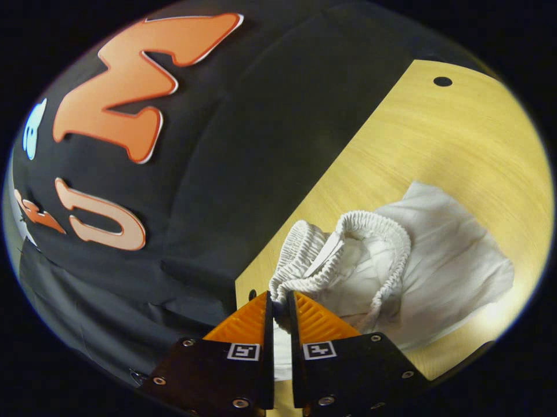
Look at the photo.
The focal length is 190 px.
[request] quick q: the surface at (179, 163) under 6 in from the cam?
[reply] No
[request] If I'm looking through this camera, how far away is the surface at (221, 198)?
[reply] The depth is 44.2 cm.
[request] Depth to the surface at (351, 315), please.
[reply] About 12.3 cm.
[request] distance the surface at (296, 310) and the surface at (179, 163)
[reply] Roughly 36.8 cm in a straight line.
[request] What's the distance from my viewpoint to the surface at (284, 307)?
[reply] Close to 11.7 cm.
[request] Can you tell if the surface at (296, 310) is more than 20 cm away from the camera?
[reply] No
